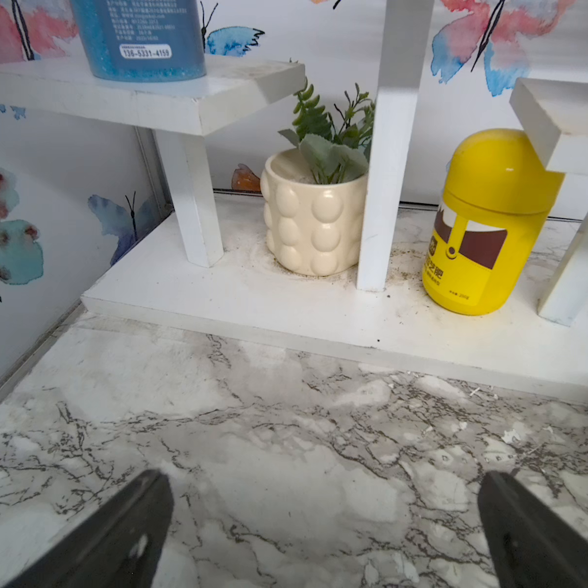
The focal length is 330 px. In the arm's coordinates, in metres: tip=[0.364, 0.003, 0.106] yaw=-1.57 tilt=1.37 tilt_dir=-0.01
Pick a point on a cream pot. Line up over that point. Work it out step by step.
Cream pot: at (313, 219)
Where the gripper would land: (315, 587)
Offset right in the image ≈ -0.006 m
Offset up in the image ≈ 0.199 m
Image right, in the arm's axes = (cos(yaw), sin(yaw)) = (cos(-1.57), sin(-1.57)) = (0.001, -1.000)
Image up, in the arm's axes = (-sin(yaw), cos(yaw)) = (1.000, 0.001)
Move = offset right × image right + offset up × image up = -0.006 × (0.001, -1.000) + 0.199 × (1.000, 0.001) = (0.199, 0.006) m
New position = tip + move = (0.364, 0.003) + (0.199, 0.006) = (0.563, 0.009) m
Distance to move = √(0.199² + 0.006²) = 0.199 m
Lined up to begin with (within 0.02 m)? 0.199 ≥ 0.02, so no
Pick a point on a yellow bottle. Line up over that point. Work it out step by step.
Yellow bottle: at (485, 224)
Where the gripper would land: (315, 587)
Offset right in the image ≈ 0.108 m
Offset up in the image ≈ 0.157 m
Image right, in the arm's axes = (cos(yaw), sin(yaw)) = (cos(-1.57), sin(-1.57)) = (0.001, -1.000)
Image up, in the arm's axes = (-sin(yaw), cos(yaw)) = (1.000, 0.001)
Move = offset right × image right + offset up × image up = 0.108 × (0.001, -1.000) + 0.157 × (1.000, 0.001) = (0.157, -0.108) m
New position = tip + move = (0.364, 0.003) + (0.157, -0.108) = (0.521, -0.105) m
Distance to move = √(0.157² + (-0.108)²) = 0.191 m
Lined up to begin with (within 0.02 m)? 0.191 ≥ 0.02, so no
